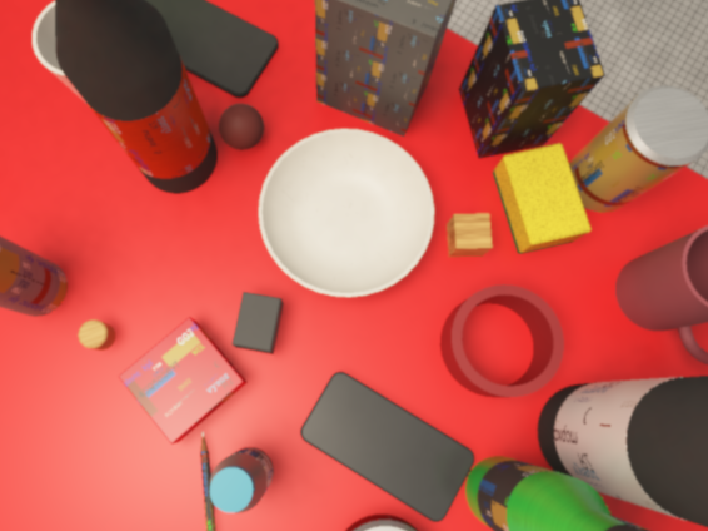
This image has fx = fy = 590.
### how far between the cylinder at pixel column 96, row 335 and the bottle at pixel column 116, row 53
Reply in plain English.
About 25.0 centimeters apart.

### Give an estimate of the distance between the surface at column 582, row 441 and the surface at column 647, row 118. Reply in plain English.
It's about 24.8 centimeters.

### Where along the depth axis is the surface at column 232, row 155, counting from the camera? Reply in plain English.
I'd say 56.9 centimeters.

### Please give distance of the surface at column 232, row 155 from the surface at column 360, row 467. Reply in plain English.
It's about 31.4 centimeters.

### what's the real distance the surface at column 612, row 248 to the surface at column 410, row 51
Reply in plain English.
Best guess: 27.3 centimeters.

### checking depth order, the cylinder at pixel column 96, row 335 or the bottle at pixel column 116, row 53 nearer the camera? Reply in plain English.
the bottle

